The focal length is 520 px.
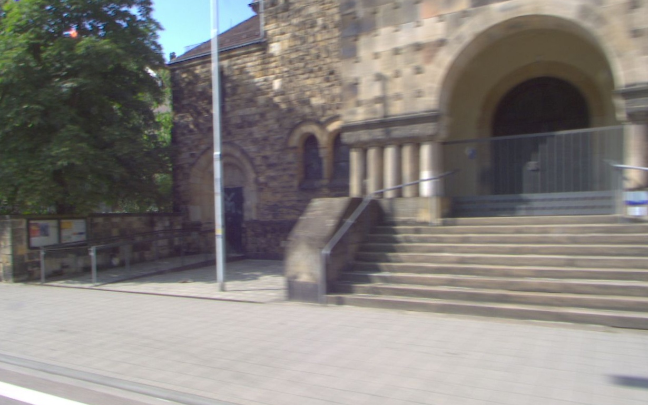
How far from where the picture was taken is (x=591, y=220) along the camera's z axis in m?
9.56

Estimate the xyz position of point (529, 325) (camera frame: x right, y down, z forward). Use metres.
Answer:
(2.78, 1.61, 7.28)

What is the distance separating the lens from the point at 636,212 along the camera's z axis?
9267 mm

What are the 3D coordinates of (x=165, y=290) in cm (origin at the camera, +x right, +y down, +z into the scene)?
(-342, 183, 1083)

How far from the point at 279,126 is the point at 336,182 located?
2665mm

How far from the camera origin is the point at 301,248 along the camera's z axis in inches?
363

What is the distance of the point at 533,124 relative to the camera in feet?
42.7

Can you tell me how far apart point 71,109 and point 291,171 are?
263 inches

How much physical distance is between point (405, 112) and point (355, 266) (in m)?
3.42

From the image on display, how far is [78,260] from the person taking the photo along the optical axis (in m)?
14.6

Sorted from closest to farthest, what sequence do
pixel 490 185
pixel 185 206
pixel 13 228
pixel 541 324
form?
pixel 541 324
pixel 490 185
pixel 13 228
pixel 185 206

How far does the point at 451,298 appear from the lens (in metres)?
8.35

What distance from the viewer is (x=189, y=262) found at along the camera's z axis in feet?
49.1

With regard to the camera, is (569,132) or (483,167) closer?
(569,132)

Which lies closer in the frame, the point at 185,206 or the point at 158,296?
the point at 158,296

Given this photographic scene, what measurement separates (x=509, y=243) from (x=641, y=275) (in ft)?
6.97

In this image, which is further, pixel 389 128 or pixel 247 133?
pixel 247 133

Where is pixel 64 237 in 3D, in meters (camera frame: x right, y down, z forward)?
(-7.43, 0.96, 14.14)

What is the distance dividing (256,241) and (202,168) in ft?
11.4

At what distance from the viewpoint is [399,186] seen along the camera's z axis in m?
11.4

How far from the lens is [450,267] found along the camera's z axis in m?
9.01

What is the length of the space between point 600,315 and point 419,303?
2406 mm

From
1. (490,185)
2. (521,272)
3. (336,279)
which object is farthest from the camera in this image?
(490,185)
